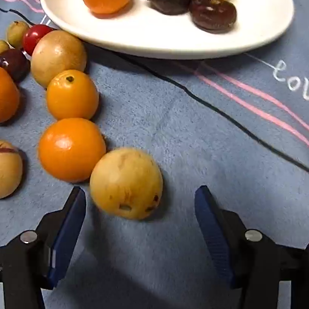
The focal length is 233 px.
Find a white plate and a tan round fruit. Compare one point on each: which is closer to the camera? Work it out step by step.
White plate: pixel (257, 11), depth ≈ 18.4 cm
Tan round fruit: pixel (126, 182), depth ≈ 10.6 cm
Comparison: 10.6 < 18.4
Closer: tan round fruit
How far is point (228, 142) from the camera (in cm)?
14.2
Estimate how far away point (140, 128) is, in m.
0.15
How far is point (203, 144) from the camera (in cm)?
14.2
